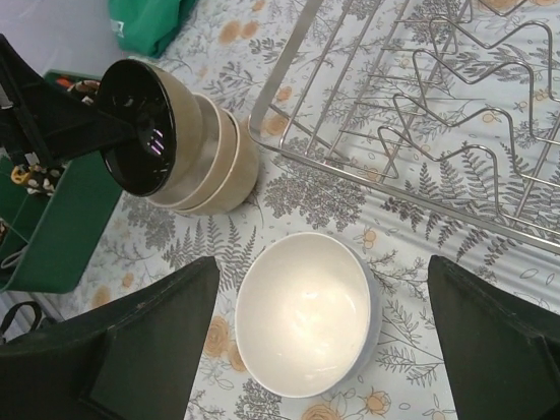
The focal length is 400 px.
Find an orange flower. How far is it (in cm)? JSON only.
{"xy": [229, 33], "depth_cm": 55.8}
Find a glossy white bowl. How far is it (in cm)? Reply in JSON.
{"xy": [308, 309], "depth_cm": 34.9}
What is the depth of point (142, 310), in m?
0.093
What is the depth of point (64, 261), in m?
0.531
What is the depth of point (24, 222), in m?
0.616
